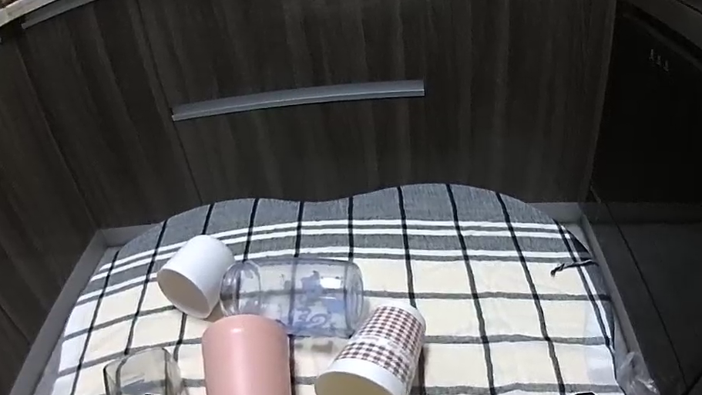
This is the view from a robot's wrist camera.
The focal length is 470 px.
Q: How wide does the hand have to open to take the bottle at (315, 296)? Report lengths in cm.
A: roughly 6.9 centimeters
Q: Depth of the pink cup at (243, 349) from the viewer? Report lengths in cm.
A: roughly 36.1 centimeters
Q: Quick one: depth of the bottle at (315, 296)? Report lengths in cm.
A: roughly 41.6 centimeters
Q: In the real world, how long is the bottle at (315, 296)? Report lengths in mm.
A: roughly 133 millimeters
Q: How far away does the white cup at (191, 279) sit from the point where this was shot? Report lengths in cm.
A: roughly 43.5 centimeters
